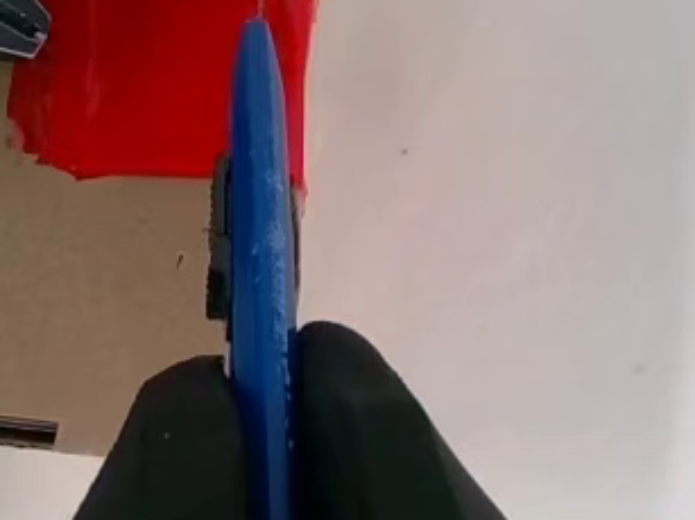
Out of pixel (112, 482) and pixel (28, 168), the one further from the camera is pixel (28, 168).
In this image, the depth of pixel (562, 231) is roughly 21.1 cm.
The 3D distance between pixel (528, 292) and pixel (184, 453) comes to 15.1 cm.
The distance from the camera to pixel (184, 453) is 6.9 cm.
The camera is separated from pixel (610, 195) by 21.2 cm.
The distance between the lens and pixel (619, 482) is 20.9 cm.
The depth of pixel (528, 292) is 21.0 cm.
The actual distance between pixel (112, 482) and pixel (619, 482) is close to 16.5 cm.
